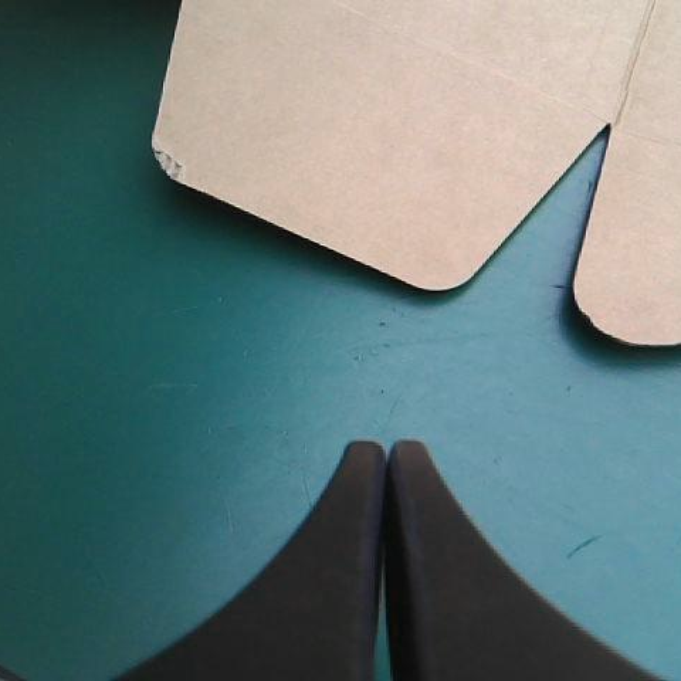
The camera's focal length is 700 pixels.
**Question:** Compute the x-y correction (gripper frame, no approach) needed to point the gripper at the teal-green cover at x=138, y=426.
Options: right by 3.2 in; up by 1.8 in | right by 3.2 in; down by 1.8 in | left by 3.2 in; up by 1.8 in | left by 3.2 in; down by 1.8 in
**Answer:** left by 3.2 in; down by 1.8 in

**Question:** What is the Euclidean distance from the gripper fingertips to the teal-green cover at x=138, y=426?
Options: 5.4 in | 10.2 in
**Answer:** 5.4 in

